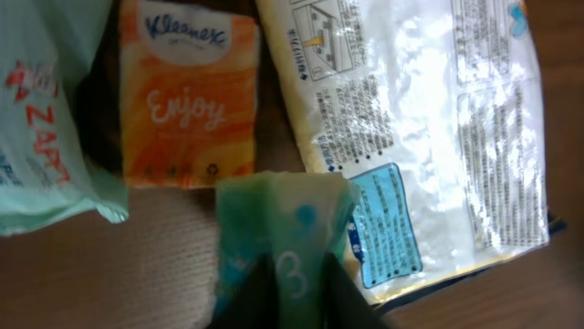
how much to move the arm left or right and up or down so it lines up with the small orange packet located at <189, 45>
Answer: It needs 3.9 cm left and 6.4 cm up.
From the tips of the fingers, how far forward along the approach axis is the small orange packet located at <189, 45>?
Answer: The small orange packet located at <189, 45>: 5.0 cm.
